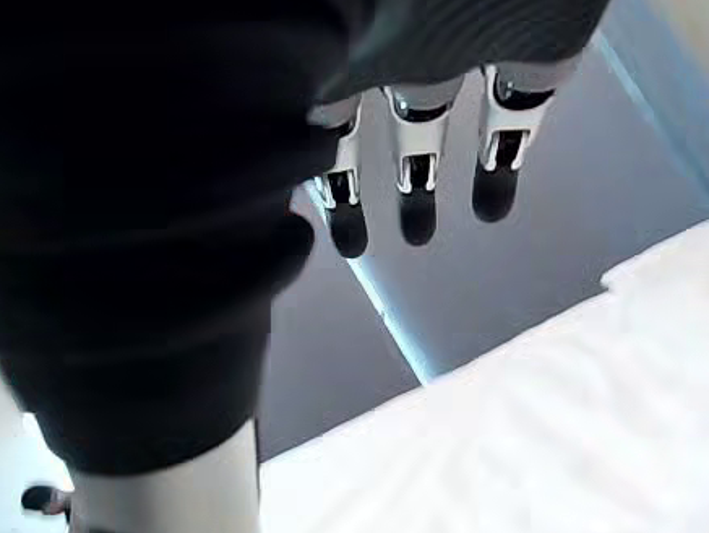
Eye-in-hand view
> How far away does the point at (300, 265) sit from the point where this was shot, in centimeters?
Roughly 7.7 centimeters.
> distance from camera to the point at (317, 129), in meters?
Its depth is about 0.071 meters.
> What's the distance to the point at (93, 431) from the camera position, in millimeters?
Roughly 76 millimeters from the viewpoint.
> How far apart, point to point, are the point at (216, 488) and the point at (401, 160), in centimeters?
12.9 centimeters
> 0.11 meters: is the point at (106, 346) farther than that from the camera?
No
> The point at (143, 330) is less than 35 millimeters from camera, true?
No
